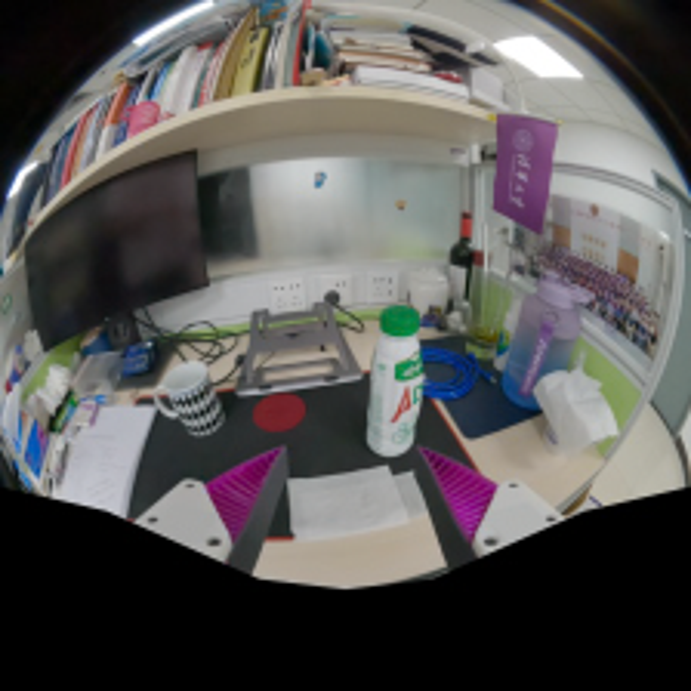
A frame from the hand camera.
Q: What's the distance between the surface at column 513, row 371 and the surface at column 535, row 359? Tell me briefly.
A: I get 0.083 m.
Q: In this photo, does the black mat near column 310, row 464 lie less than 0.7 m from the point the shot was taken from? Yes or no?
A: yes
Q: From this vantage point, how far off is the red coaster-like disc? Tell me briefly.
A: Roughly 0.421 m.
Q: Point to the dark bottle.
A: column 467, row 273
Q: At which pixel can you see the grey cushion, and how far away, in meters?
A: This photo doesn't show any grey cushion.
